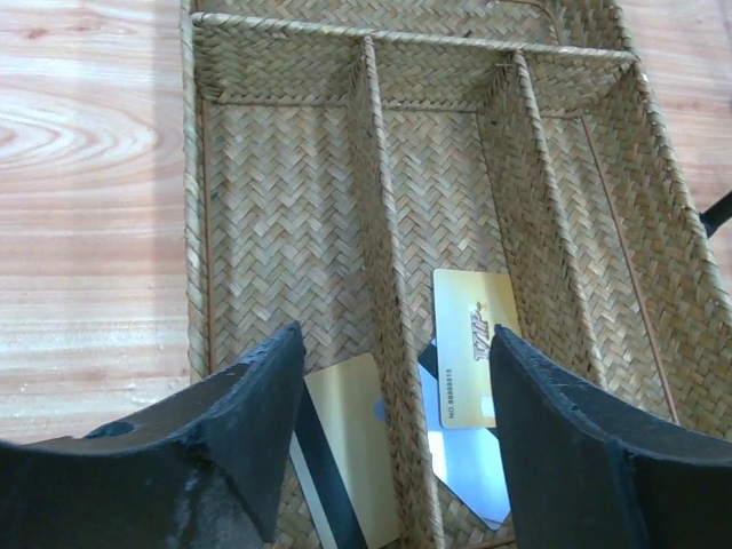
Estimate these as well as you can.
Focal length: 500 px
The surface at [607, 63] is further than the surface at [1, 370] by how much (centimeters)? 5.6
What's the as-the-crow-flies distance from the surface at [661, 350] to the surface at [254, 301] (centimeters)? 23.7
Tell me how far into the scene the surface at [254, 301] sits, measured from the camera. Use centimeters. 25.2
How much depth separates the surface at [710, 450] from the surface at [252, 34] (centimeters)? 18.0
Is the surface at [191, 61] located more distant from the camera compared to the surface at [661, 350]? No
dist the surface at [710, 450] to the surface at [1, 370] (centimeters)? 26.2
